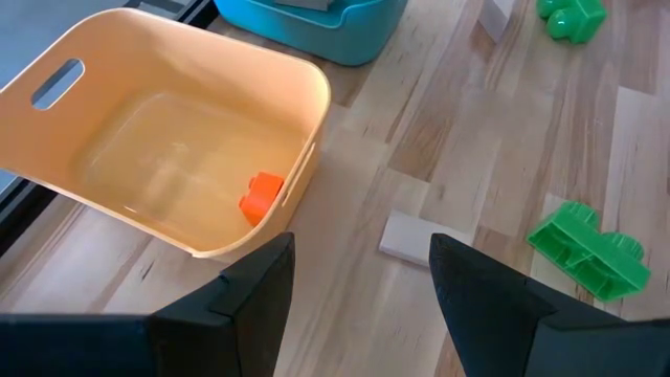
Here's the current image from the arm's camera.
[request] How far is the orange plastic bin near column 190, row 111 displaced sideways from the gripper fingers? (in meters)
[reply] My estimate is 0.144 m left.
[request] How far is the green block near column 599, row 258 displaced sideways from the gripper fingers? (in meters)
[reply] My estimate is 0.158 m right.
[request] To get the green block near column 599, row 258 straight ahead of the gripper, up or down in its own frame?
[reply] Move down.
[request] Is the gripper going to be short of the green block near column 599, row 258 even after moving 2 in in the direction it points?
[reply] yes
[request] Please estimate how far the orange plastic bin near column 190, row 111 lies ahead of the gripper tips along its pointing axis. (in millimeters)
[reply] Still 214 mm.
